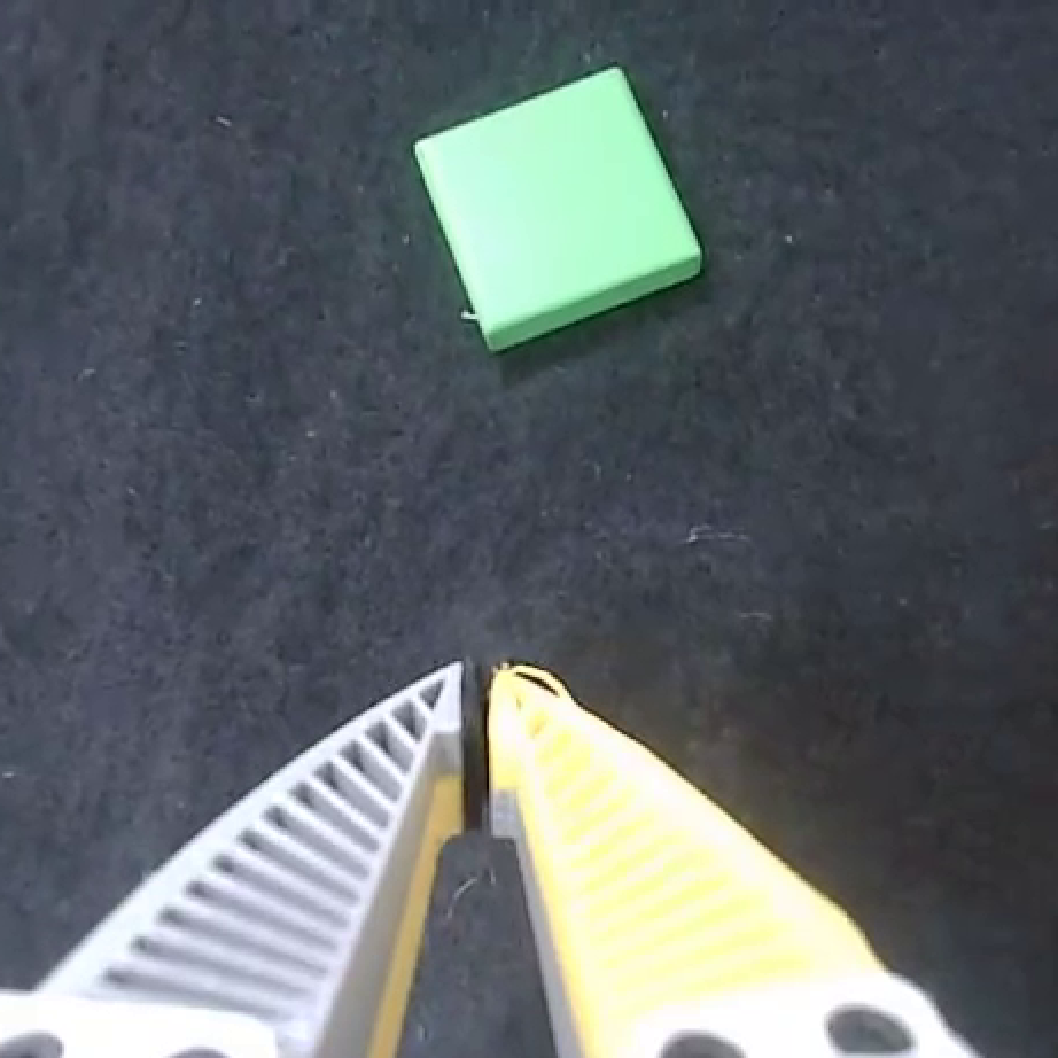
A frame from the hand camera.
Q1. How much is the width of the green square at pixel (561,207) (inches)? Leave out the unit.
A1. 1.4

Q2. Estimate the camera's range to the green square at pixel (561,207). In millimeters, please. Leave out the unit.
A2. 158

